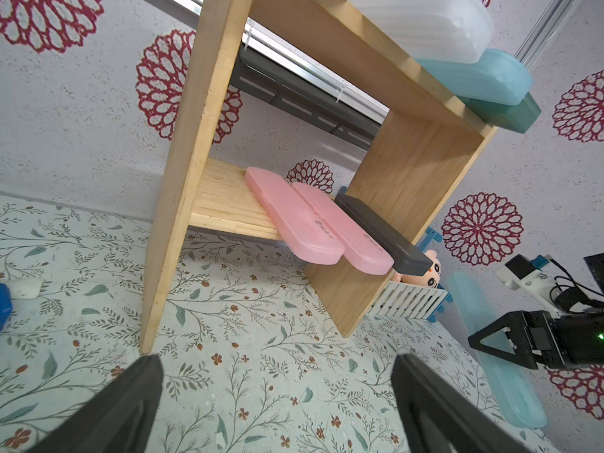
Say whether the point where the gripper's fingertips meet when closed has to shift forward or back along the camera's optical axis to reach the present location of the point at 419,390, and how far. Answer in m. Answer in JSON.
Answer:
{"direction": "back", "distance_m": 0.020}

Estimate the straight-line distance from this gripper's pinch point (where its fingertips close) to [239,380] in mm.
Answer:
320

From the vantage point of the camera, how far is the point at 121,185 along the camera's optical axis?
0.52m

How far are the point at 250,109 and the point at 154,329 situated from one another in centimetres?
46.1

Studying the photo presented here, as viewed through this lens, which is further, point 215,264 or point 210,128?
point 215,264

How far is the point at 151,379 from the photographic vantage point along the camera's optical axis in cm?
8.6

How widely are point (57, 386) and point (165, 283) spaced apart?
0.481ft

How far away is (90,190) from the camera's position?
0.50 m

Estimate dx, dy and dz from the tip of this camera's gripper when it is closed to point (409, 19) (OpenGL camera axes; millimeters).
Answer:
(90, 201, -107)

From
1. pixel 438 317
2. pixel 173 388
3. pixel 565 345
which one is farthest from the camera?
pixel 438 317

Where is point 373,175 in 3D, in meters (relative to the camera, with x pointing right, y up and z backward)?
(0.146, 0.100, -0.542)

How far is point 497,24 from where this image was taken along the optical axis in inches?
26.46

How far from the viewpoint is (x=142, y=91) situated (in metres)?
0.47

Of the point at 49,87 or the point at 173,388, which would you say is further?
the point at 49,87

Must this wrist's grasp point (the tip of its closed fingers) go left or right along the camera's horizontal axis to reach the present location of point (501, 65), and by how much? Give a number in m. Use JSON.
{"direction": "right", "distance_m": 0.176}

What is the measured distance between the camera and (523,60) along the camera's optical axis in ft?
2.44

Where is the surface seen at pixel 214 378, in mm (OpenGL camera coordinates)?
(-122, -197, -346)

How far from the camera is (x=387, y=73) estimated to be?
294 millimetres

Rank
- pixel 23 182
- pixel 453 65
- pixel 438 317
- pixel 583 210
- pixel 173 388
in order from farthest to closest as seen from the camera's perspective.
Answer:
pixel 438 317 > pixel 583 210 > pixel 23 182 > pixel 173 388 > pixel 453 65

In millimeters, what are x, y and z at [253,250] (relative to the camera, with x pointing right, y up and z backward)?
(-127, -56, -633)

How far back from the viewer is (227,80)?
200 millimetres

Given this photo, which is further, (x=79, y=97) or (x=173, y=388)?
(x=79, y=97)

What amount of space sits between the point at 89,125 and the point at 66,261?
25.1cm

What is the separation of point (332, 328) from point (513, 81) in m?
0.46

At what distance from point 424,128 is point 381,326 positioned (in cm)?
42.1

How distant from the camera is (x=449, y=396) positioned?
0.07 m

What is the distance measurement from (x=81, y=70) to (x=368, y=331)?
2.416ft
